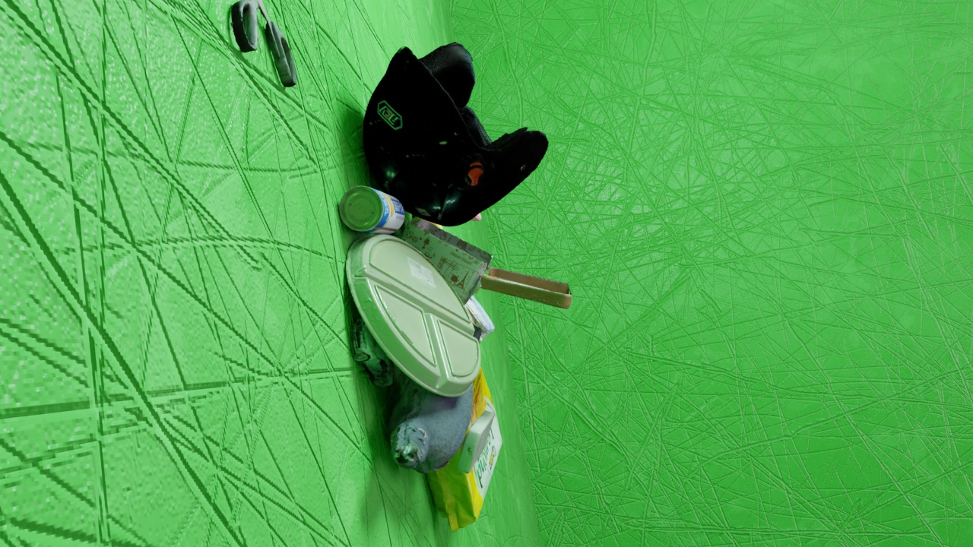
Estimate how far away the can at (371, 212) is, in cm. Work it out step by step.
Endpoints: (338, 210), (404, 210)
Actual span ~ 8.2 cm
Apparent span = 404 - 338 = 66 px
Focal length ~ 700 px
Depth = focal length * actual span / apparent span = 700 * 8.2 / 66 = 87.0 cm
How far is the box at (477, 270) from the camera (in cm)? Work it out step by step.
Endpoints: (399, 232), (568, 308)
Actual span ~ 27.7 cm
Apparent span = sqrt((568 - 399)**2 + (308 - 232)**2) = 185 px
Depth = focal length * actual span / apparent span = 700 * 27.7 / 185 = 104.8 cm
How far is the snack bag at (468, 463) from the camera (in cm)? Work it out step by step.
Endpoints: (484, 375), (439, 511)
Actual span ~ 22.5 cm
Apparent span = sqrt((484 - 439)**2 + (511 - 375)**2) = 143 px
Depth = focal length * actual span / apparent span = 700 * 22.5 / 143 = 110.1 cm
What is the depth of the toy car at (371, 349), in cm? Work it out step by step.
Endpoints: (351, 325), (391, 384)
Actual span ~ 8.2 cm
Apparent span = sqrt((391 - 351)**2 + (384 - 325)**2) = 71 px
Depth = focal length * actual span / apparent span = 700 * 8.2 / 71 = 80.8 cm
